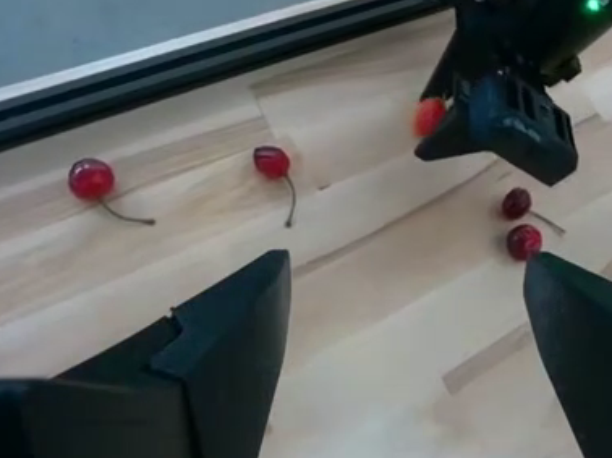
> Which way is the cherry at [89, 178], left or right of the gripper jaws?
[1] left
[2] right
[1] left
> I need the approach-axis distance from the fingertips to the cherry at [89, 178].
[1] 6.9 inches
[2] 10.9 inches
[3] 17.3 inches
[1] 6.9 inches
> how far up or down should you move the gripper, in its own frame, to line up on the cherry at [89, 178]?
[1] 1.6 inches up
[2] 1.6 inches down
[2] 1.6 inches down
